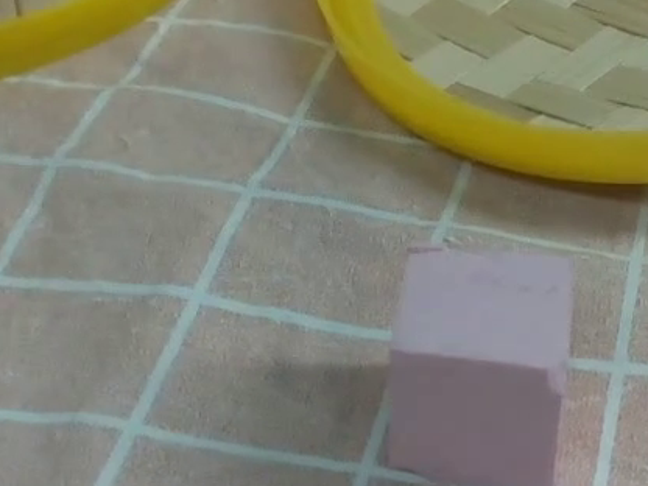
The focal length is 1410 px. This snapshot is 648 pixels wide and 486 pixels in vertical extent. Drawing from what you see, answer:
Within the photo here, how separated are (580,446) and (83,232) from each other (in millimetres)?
133

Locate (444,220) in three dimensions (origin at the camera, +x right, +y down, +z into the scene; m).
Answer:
(0.030, -0.006, 0.354)

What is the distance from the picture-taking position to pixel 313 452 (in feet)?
0.971

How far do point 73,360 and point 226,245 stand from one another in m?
0.048

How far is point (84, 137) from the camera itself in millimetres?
383

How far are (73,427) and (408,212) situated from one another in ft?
0.332

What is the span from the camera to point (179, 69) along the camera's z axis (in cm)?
41.2

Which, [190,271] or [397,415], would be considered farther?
[190,271]

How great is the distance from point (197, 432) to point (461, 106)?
0.122 m

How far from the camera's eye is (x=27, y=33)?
0.408 meters

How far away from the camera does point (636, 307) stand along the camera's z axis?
32.6cm

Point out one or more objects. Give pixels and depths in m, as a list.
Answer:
- pink cube (480, 366): 0.265 m

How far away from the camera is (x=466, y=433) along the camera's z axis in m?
0.276

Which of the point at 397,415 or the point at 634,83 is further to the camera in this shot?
the point at 634,83

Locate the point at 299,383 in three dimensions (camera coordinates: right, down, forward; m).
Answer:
(-0.005, 0.031, 0.312)

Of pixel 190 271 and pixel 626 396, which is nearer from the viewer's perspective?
pixel 626 396

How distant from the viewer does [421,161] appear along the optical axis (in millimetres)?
377

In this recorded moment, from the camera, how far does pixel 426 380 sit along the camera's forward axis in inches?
10.63
